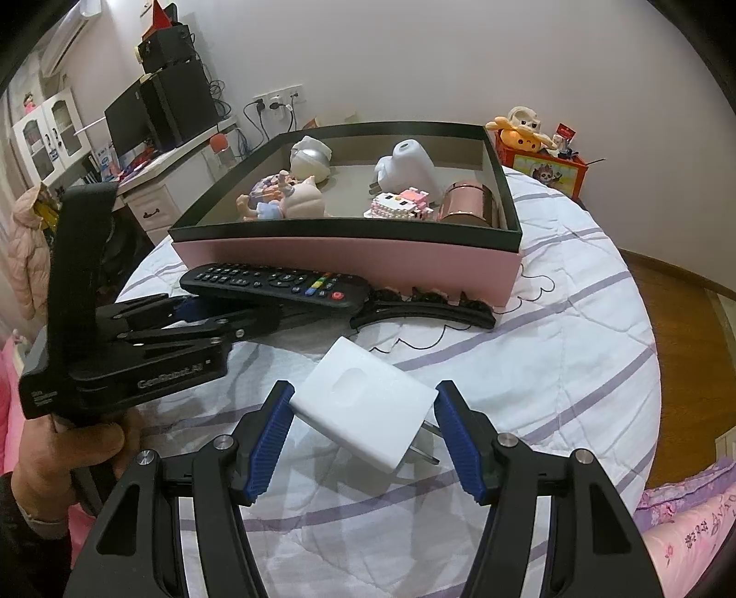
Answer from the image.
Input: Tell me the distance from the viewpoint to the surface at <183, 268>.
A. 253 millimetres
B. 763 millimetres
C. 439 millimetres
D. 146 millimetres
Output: A
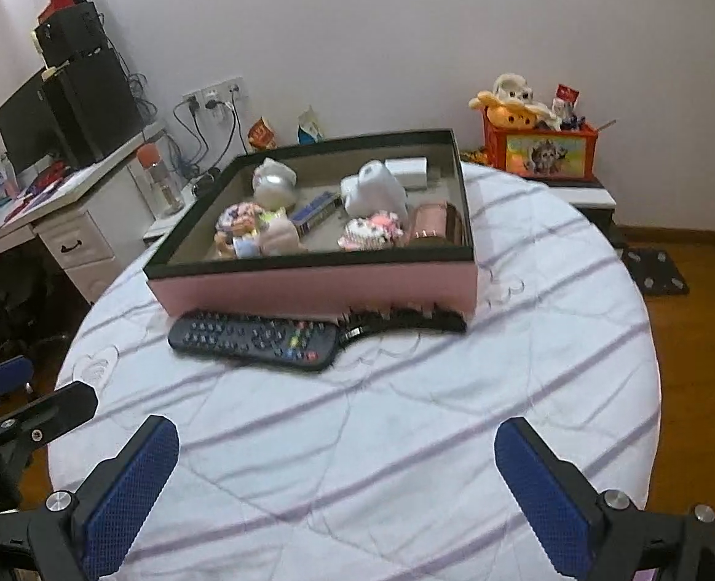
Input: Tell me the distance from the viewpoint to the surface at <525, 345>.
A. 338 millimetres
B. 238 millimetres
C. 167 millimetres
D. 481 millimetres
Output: B
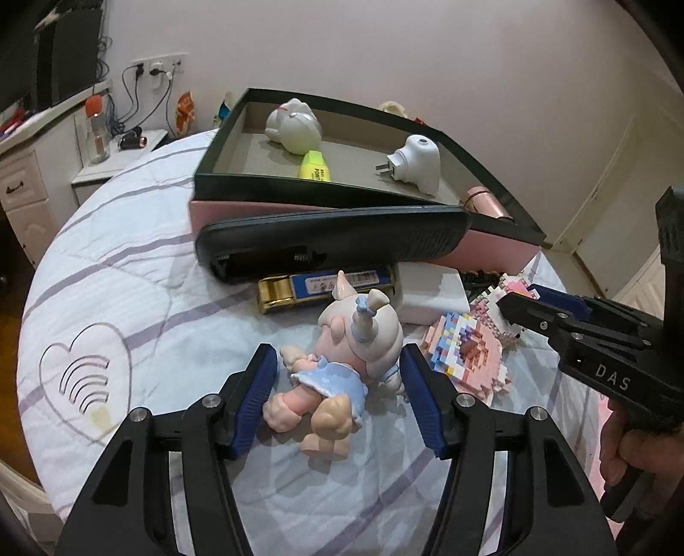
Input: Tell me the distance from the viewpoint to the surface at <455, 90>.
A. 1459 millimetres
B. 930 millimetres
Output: B
